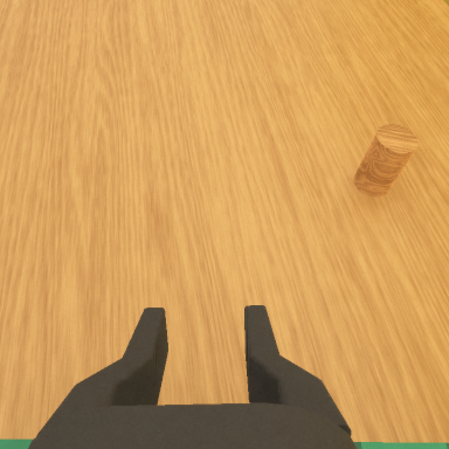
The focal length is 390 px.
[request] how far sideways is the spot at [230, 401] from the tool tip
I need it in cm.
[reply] 1.1 right
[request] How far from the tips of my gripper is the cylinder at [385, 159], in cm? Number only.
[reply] 19.3
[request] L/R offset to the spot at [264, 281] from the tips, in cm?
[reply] 3.5 right
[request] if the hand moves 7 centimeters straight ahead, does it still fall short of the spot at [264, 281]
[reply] yes
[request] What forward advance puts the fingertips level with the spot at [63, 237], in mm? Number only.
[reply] 113
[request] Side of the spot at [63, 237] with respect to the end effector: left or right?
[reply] left
